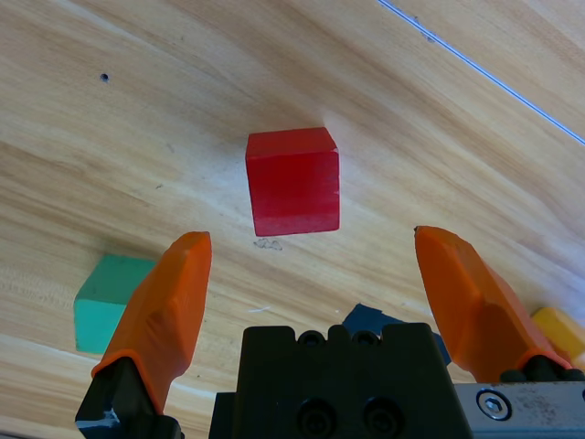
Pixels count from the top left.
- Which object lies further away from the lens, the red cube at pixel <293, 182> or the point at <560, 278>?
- the point at <560, 278>
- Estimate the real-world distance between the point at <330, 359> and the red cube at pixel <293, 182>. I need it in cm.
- 9.8 cm
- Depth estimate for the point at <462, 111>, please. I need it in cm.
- 18.7 cm
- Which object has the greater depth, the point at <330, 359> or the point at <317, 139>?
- the point at <317, 139>
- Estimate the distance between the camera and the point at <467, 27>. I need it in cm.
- 16.8 cm
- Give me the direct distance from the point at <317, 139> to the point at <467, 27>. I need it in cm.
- 8.9 cm
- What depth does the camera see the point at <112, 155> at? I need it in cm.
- 18.8 cm
